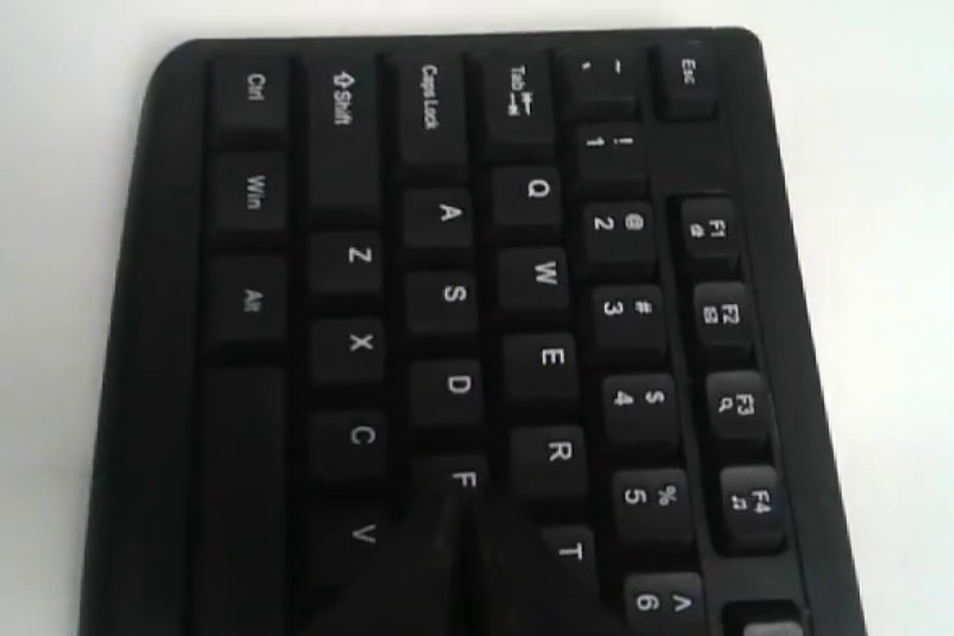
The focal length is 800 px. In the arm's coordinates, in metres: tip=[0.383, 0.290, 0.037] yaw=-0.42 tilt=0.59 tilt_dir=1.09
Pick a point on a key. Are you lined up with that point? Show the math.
Key: at (345, 194)
Going straight down, the gripper lands at: (451, 575)
Offset right in the image ~ -0.024 m
Offset up in the image ~ 0.077 m
Image right, in the arm's axes = (cos(yaw), sin(yaw)) = (cos(-0.42), sin(-0.42)) = (0.913, -0.408)
Image up, in the arm's axes = (-sin(yaw), cos(yaw)) = (0.408, 0.913)
Move = offset right * image right + offset up * image up = -0.024 * (0.913, -0.408) + 0.077 * (0.408, 0.913) = (0.010, 0.080) m
Goal = tip + move = (0.383, 0.290) + (0.010, 0.080) = (0.393, 0.370) m
Distance to move = sqrt(0.010**2 + 0.080**2) = 0.081 m
Lined up (within 0.02 m)? 0.081 >= 0.02, so no
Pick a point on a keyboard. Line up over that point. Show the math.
Keyboard: at (493, 264)
Going straight down, the gripper lands at: (451, 575)
Offset right in the image ~ 0.007 m
Offset up in the image ~ 0.062 m
Image right, in the arm's axes = (cos(yaw), sin(yaw)) = (cos(-0.42), sin(-0.42)) = (0.913, -0.408)
Image up, in the arm's axes = (-sin(yaw), cos(yaw)) = (0.408, 0.913)
Move = offset right * image right + offset up * image up = 0.007 * (0.913, -0.408) + 0.062 * (0.408, 0.913) = (0.032, 0.054) m
Goal = tip + move = (0.383, 0.290) + (0.032, 0.054) = (0.415, 0.344) m
Distance to move = sqrt(0.032**2 + 0.054**2) = 0.063 m
Lined up before the move (within 0.02 m)? 0.063 >= 0.02, so no
